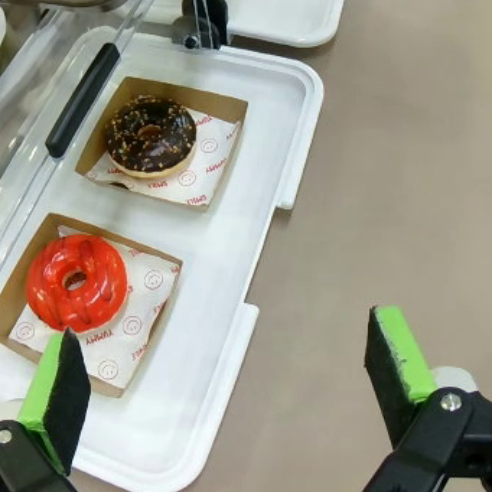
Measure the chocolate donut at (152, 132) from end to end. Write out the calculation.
Physical span ≈ 9.2 cm
Edges: (104, 136), (195, 136)
Span in the image = 195 - 104 = 91 px
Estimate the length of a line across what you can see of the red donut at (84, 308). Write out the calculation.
Physical span ≈ 9.0 cm
Edges: (26, 284), (126, 284)
Span in the image = 126 - 26 = 100 px
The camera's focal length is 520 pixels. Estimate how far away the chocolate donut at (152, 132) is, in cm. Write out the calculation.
Depth = focal length * physical span / span in the image = 520 * 9.2 / 91 = 52.6 cm
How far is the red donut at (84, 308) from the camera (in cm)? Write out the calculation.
Depth = focal length * physical span / span in the image = 520 * 9.0 / 100 = 46.8 cm
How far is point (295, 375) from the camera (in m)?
0.42
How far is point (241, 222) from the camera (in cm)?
48.9
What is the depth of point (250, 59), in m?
0.57
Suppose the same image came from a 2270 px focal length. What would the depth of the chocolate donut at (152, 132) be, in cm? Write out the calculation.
Depth = focal length * physical span / span in the image = 2270 * 9.2 / 91 = 229.5 cm
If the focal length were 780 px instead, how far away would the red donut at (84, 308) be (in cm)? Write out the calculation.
Depth = focal length * physical span / span in the image = 780 * 9.0 / 100 = 70.2 cm
